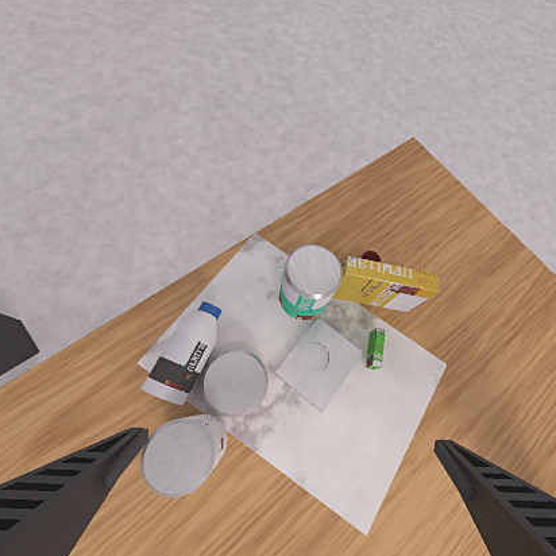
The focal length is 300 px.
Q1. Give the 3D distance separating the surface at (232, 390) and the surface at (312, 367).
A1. 11.7 centimeters

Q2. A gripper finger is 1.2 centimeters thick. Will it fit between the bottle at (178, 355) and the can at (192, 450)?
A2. yes

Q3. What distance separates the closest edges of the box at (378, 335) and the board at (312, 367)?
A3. 0.8 centimeters

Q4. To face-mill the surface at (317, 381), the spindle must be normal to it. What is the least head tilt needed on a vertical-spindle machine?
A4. 0°

